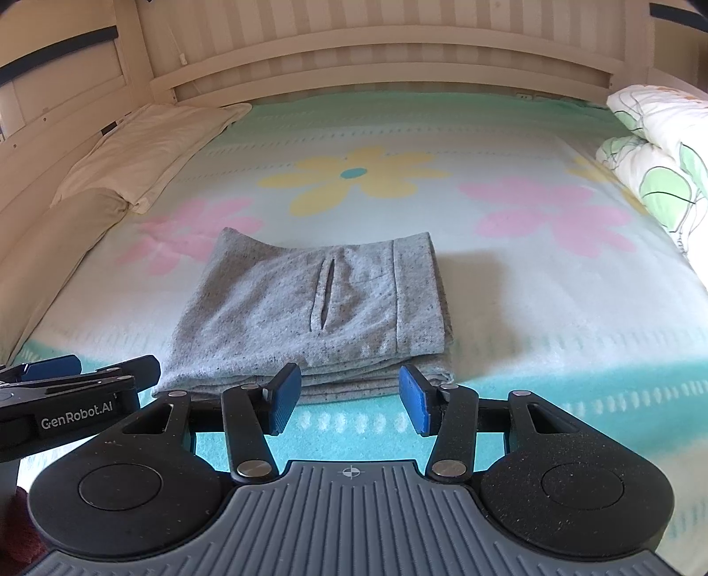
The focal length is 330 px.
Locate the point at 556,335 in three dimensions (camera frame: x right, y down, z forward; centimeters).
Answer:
(25.1, 3.7, 33.5)

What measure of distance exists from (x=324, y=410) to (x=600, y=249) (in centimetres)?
47.6

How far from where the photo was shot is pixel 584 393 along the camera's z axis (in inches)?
11.06

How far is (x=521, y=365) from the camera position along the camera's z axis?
31.9 cm

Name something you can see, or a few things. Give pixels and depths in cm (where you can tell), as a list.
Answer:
- headboard [398,58]: 86.1 cm
- blanket [531,310]: 36.4 cm
- rolled quilt [655,164]

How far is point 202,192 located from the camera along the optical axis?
702 millimetres

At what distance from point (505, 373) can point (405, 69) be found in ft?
3.310

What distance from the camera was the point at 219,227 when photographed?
58.6 cm

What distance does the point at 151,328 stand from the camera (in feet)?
1.424

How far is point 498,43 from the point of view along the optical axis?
73.4 centimetres

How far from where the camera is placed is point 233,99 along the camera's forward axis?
100.6 cm

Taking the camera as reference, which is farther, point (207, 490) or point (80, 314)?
point (80, 314)

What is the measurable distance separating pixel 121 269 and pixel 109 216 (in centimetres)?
22.9

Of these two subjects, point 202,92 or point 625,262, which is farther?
point 202,92

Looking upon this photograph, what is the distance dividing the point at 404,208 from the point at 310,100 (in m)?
0.755

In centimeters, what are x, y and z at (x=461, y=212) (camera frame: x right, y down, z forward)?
(19.4, -15.1, 51.0)

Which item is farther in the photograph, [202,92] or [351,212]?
[202,92]

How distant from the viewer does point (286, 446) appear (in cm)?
30.3
